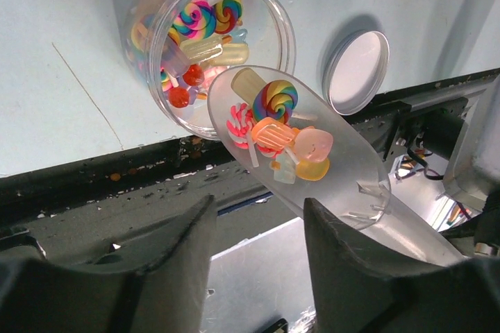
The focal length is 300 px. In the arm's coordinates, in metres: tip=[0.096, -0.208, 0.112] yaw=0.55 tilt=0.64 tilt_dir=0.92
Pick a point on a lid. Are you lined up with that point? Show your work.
Lid: at (355, 72)
Going straight down, the gripper lands at: (175, 116)
Offset right in the image: about 0.191 m
Offset up in the image: about -0.007 m (as if seen from straight overhead; perspective puts the point's pixel above the landing spot)
Image right, in the arm's axes = (cos(yaw), sin(yaw)) = (cos(0.55), sin(0.55)) = (0.853, 0.523)
Image up, in the arm's axes = (-sin(yaw), cos(yaw)) = (-0.523, 0.853)
Move = offset right * image right + offset up * image up = 0.191 * (0.853, 0.523) + (-0.007) * (-0.523, 0.853) = (0.167, 0.094) m
Target = tip + move = (0.096, -0.208) + (0.167, 0.094) = (0.263, -0.114) m
Length of the move = sqrt(0.167^2 + 0.094^2) = 0.192 m
Lined up (within 0.02 m)? 0.192 >= 0.02, so no
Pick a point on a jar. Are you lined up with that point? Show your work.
Jar: at (269, 38)
Going straight down, the gripper lands at: (175, 116)
Offset right in the image: about 0.084 m
Offset up in the image: about 0.043 m
Image right, in the arm's axes = (cos(yaw), sin(yaw)) = (cos(0.55), sin(0.55)) = (0.853, 0.523)
Image up, in the arm's axes = (-sin(yaw), cos(yaw)) = (-0.523, 0.853)
Move = offset right * image right + offset up * image up = 0.084 * (0.853, 0.523) + 0.043 * (-0.523, 0.853) = (0.049, 0.081) m
Target = tip + move = (0.096, -0.208) + (0.049, 0.081) = (0.145, -0.127) m
Length of the move = sqrt(0.049^2 + 0.081^2) = 0.095 m
Lined up (within 0.02 m)? 0.095 >= 0.02, so no
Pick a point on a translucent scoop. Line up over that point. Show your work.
Translucent scoop: at (351, 190)
Going straight down, the gripper lands at: (175, 116)
Offset right in the image: about 0.053 m
Offset up in the image: about -0.008 m
Image right, in the arm's axes = (cos(yaw), sin(yaw)) = (cos(0.55), sin(0.55)) = (0.853, 0.523)
Image up, in the arm's axes = (-sin(yaw), cos(yaw)) = (-0.523, 0.853)
Move = offset right * image right + offset up * image up = 0.053 * (0.853, 0.523) + (-0.008) * (-0.523, 0.853) = (0.049, 0.021) m
Target = tip + move = (0.096, -0.208) + (0.049, 0.021) = (0.145, -0.187) m
Length of the move = sqrt(0.049^2 + 0.021^2) = 0.053 m
Lined up already (within 0.02 m)? 0.053 >= 0.02, so no
